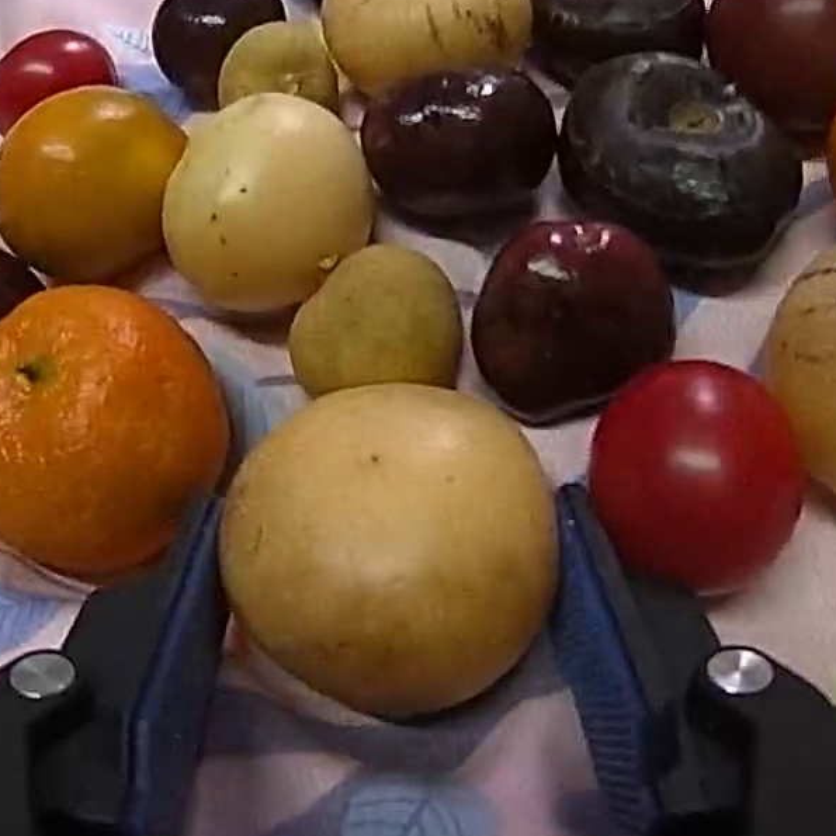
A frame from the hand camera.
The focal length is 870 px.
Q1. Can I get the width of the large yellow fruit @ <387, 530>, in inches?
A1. The large yellow fruit @ <387, 530> is roughly 1.6 inches across.

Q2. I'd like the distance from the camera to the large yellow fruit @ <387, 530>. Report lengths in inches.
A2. The large yellow fruit @ <387, 530> appears at a camera distance of 3.8 inches.

